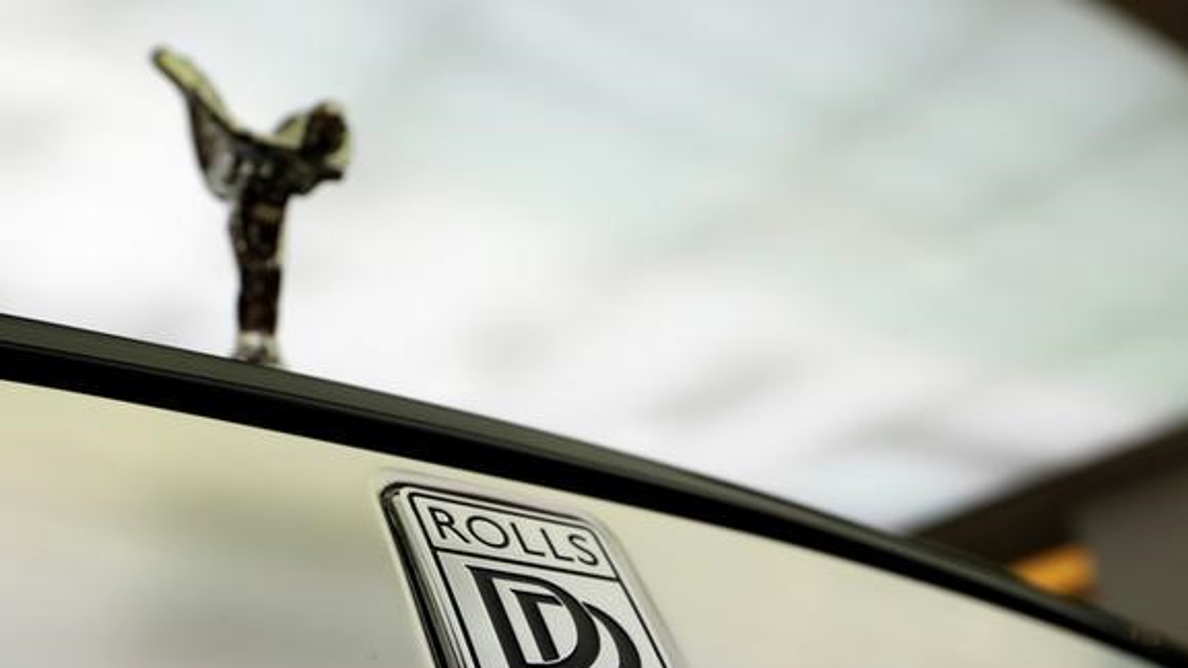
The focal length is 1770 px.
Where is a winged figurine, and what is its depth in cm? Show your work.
Position in the image: (260, 188)
Endpoints: (190, 60), (277, 361)
Span in pixels = sqrt((277 - 190)^2 + (361 - 60)^2) = 313 px
Real span ≈ 9.0 cm
Distance = focal length * real span / span in pixels = 1770 * 9.0 / 313 = 50.9 cm
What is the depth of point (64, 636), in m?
0.277
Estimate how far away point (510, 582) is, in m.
0.326
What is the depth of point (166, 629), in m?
0.287
